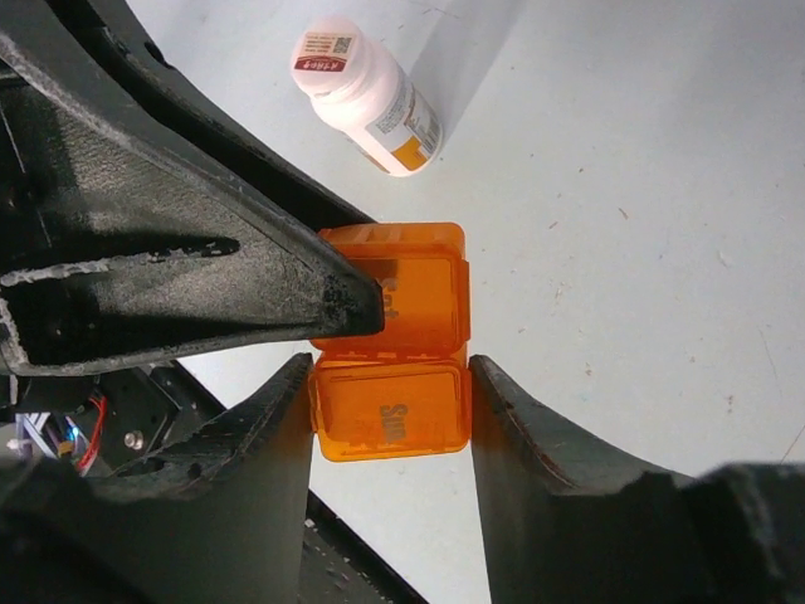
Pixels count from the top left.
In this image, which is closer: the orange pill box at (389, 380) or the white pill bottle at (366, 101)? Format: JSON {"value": "orange pill box"}
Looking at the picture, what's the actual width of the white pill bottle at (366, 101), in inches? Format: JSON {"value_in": 1.8}
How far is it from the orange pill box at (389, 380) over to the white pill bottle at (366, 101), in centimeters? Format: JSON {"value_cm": 18.6}
